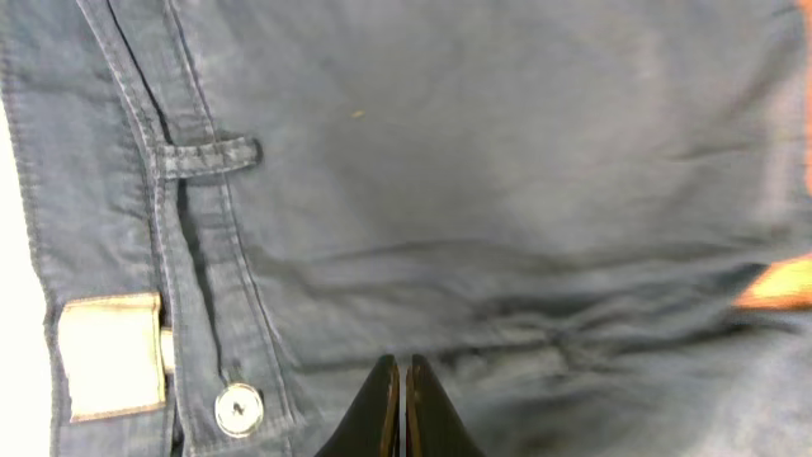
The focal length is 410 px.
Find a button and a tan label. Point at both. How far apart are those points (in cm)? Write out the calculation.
Button: at (237, 406), depth ≈ 16.4 cm
Tan label: at (111, 356), depth ≈ 15.0 cm
Difference in the image plane ≈ 4.8 cm
Depth difference = 16.4 - 15.0 = 1.4 cm
Total distance = √(difference in the image plane² + depth difference²) = √(4.8² + 1.4²) = 5.0 cm
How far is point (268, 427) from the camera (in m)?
0.168
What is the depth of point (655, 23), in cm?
26.0
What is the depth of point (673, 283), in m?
0.269
